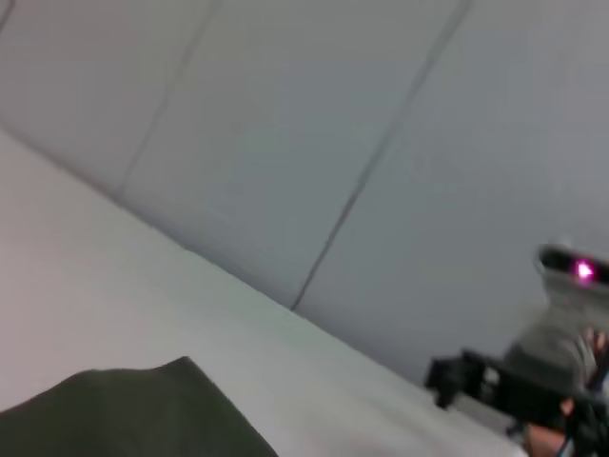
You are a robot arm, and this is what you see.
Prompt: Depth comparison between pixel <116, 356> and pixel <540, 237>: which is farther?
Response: pixel <540, 237>

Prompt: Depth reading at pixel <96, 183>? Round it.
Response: 101 centimetres

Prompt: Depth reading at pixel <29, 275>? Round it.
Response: 51 centimetres

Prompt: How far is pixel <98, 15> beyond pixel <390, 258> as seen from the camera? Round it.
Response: 17 centimetres

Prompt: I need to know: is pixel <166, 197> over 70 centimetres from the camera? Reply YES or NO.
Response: YES

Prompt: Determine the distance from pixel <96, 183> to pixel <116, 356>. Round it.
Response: 62 centimetres

